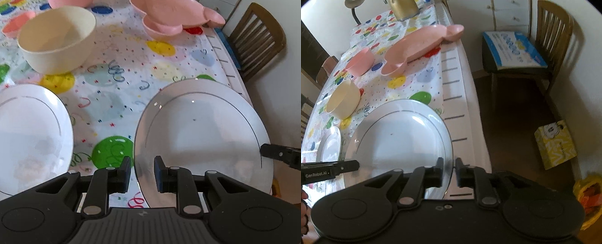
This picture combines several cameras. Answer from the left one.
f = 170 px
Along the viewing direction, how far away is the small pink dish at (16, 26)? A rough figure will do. 22 cm
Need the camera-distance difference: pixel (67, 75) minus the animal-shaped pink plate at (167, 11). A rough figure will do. -13 cm
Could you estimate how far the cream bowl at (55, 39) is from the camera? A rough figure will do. 23 cm
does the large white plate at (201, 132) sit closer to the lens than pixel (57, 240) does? nope
